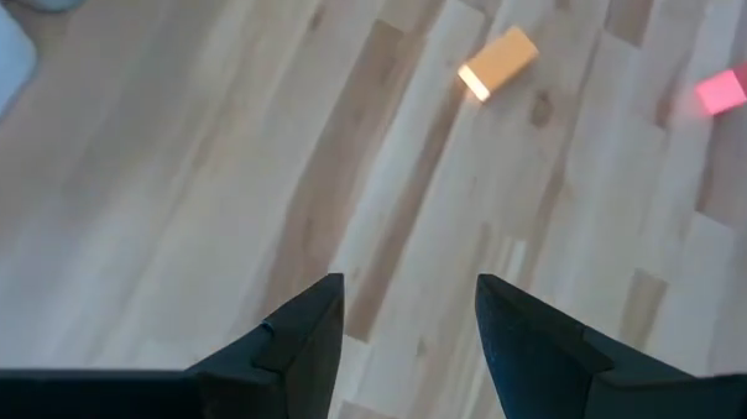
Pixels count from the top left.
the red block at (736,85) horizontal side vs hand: right
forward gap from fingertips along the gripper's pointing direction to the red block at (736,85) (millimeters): 251
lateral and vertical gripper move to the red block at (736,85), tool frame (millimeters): right 283; up 52
